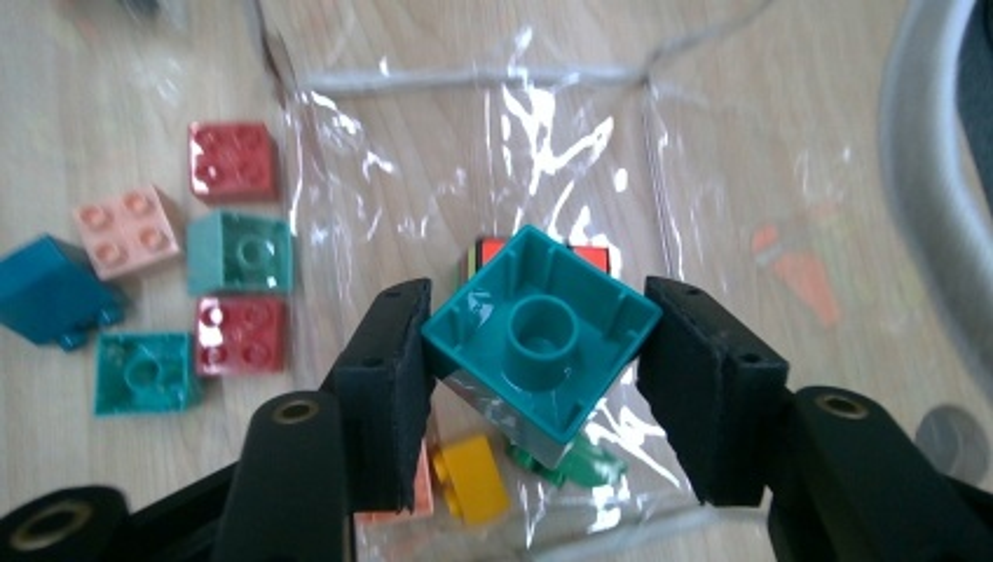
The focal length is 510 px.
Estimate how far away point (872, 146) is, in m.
0.318
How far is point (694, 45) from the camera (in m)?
0.302
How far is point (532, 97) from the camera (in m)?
0.274
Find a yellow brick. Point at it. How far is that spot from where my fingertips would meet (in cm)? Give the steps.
Where the fingertips would meet: at (536, 310), depth ≈ 11.2 cm
Yellow brick: at (476, 476), depth ≈ 20.6 cm
Forward = object depth - fingertip depth = 20.6 - 11.2 = 9.4 cm
Right of the fingertips ≈ -1.7 cm
Down from the fingertips ≈ 7.3 cm
Distance = sqrt(forward^2 + right^2 + down^2) = sqrt(9.4^2 + (-1.7)^2 + 7.3^2) = 12.0 cm
